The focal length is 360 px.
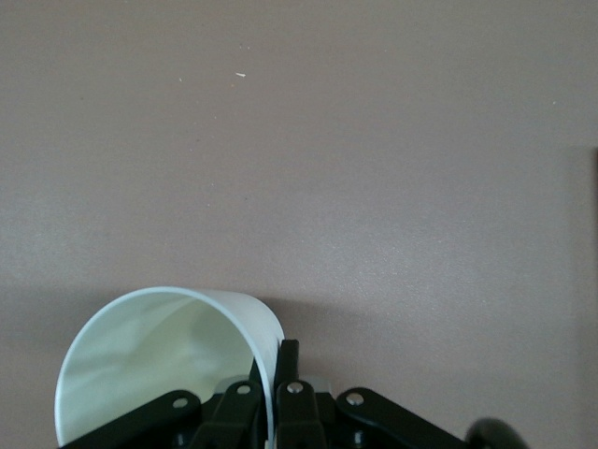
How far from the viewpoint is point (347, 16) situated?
9.36 inches

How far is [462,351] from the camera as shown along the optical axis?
0.653 ft

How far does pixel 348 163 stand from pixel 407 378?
0.13 m

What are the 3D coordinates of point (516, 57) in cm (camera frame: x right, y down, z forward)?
(13.8, -10.8, 23.1)

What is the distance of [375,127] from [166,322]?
16.3 cm

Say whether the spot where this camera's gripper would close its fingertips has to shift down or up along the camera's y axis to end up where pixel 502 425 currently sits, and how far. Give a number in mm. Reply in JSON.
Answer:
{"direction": "down", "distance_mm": 47}

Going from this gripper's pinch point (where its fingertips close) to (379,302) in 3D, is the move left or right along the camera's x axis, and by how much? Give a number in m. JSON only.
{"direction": "right", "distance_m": 0.055}

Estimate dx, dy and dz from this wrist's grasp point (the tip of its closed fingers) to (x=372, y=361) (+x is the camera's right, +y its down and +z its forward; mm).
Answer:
(50, 15, 35)

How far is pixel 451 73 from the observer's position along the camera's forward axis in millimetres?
229

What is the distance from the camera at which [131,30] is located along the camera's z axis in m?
0.24

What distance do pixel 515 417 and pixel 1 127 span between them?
348 mm

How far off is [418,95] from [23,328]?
0.893ft

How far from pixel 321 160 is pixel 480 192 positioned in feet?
0.32

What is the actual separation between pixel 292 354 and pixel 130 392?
0.247 feet

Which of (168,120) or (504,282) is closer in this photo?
(504,282)

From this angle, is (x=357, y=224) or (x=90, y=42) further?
(x=90, y=42)

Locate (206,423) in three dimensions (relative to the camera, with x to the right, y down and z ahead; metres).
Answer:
(-0.024, 0.051, 0.093)

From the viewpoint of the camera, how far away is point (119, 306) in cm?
13.9

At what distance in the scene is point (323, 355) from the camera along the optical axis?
0.20 metres

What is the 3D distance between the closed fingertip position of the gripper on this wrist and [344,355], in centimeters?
5.1

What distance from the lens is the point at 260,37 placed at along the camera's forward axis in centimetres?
23.6

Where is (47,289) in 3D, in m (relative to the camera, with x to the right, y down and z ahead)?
(-0.148, 0.037, 0.208)

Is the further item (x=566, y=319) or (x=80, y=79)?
(x=80, y=79)

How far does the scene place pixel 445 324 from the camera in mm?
202

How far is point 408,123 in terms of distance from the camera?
0.22m
